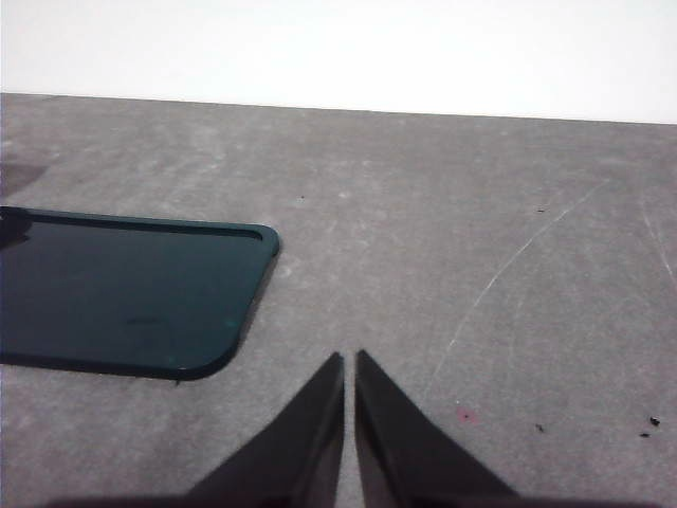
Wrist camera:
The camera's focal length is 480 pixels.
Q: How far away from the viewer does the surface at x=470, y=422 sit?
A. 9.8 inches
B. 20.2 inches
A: A
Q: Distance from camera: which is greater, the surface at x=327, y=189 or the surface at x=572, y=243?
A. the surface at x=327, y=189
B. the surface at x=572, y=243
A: A
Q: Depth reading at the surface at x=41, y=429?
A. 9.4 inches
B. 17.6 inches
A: A
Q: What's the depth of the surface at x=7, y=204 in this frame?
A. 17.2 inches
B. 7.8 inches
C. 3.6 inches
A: A
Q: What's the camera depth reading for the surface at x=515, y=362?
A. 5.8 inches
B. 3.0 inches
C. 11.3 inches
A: C
